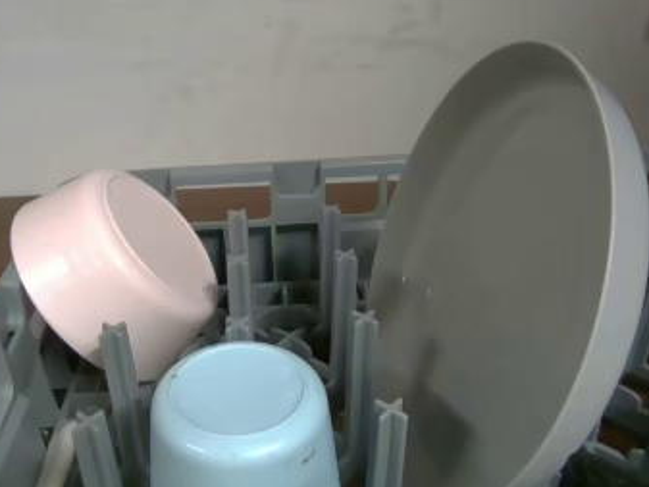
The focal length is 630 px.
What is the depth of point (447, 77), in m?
0.58
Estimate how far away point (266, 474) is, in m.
0.19
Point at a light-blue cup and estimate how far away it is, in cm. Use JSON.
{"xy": [241, 435], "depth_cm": 18.9}
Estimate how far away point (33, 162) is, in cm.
63.2
